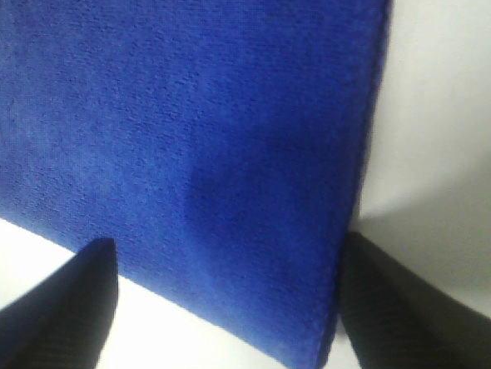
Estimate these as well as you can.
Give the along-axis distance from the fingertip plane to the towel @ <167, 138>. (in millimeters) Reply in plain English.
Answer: Looking down the gripper's axis, the fingertips are behind the towel @ <167, 138> by 23 millimeters.
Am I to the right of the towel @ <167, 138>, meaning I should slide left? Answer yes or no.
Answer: Yes.
